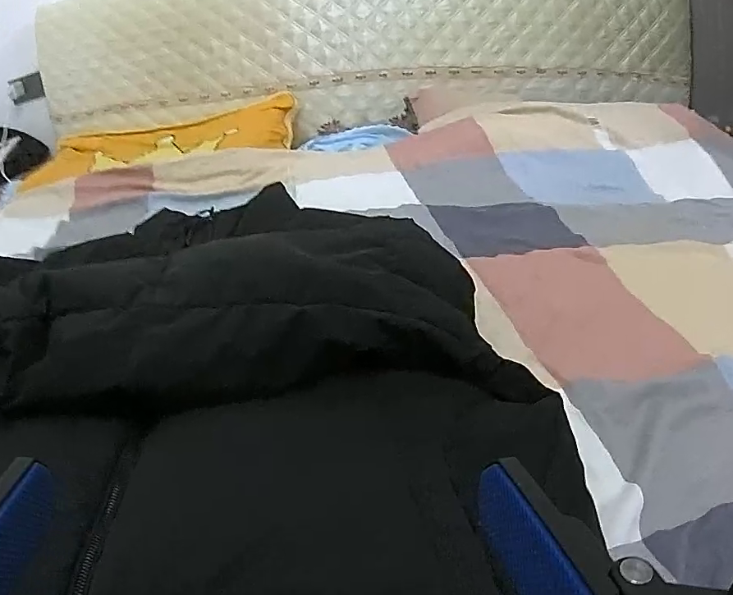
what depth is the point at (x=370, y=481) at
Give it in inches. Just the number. 10.8
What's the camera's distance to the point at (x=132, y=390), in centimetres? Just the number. 31.7
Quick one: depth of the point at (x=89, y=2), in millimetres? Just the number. 1023
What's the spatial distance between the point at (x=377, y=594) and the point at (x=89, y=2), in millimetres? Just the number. 1425
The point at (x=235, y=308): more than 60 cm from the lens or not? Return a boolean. False
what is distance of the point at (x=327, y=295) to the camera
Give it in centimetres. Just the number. 34.4
